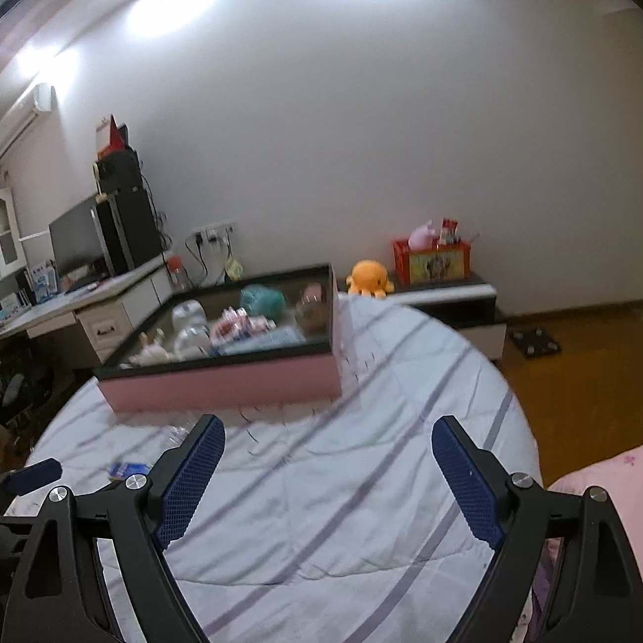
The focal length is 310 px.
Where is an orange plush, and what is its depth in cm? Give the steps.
Pixel: (369, 280)
Endpoints: (348, 275), (391, 281)
Size in the image = sqrt((391 - 348)^2 + (281 - 275)^2) = 43 px
True size: about 18.0 cm
Distance from the camera = focal length * true size / size in the image = 310 * 18.0 / 43 = 129.8 cm
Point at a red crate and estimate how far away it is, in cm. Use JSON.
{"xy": [434, 260], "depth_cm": 122.7}
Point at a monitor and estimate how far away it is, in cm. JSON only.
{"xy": [77, 243], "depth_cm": 122.5}
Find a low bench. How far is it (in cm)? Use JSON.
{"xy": [451, 292], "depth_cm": 116.6}
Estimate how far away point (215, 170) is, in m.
1.24
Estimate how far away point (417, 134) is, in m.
1.14
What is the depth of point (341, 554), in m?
0.14
